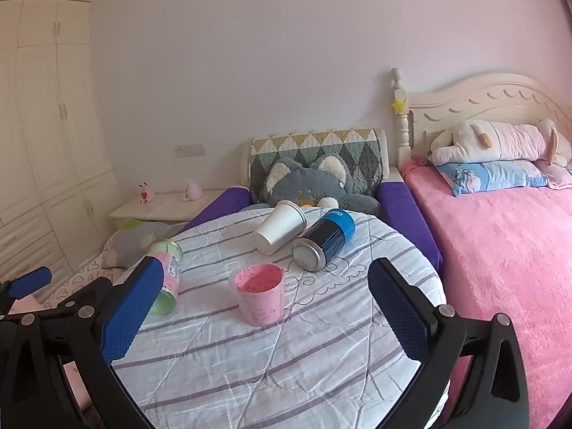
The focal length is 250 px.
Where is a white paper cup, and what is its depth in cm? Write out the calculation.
Position in the image: (285, 223)
Opposite edges: (261, 252), (299, 206)
Apparent size = sqrt((299 - 261)^2 + (252 - 206)^2) = 60 px
Physical size ≈ 11.2 cm
Depth = focal length * physical size / apparent size = 250 * 11.2 / 60 = 46.7 cm
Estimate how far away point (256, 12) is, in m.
1.146
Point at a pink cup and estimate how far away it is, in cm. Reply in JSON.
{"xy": [259, 286], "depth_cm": 30.4}
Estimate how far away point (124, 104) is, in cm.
167.2
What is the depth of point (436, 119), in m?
1.021
